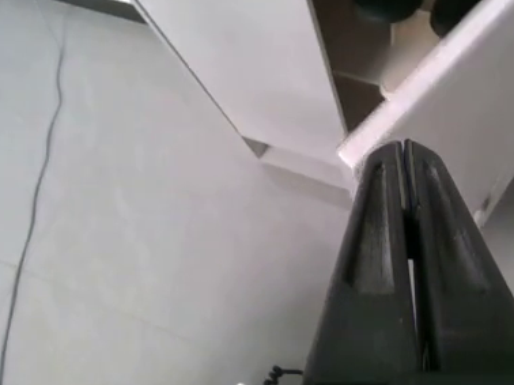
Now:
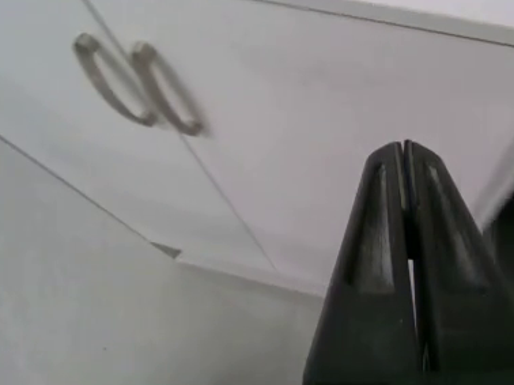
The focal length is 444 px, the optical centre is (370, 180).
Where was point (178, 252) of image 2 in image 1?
[266, 148]
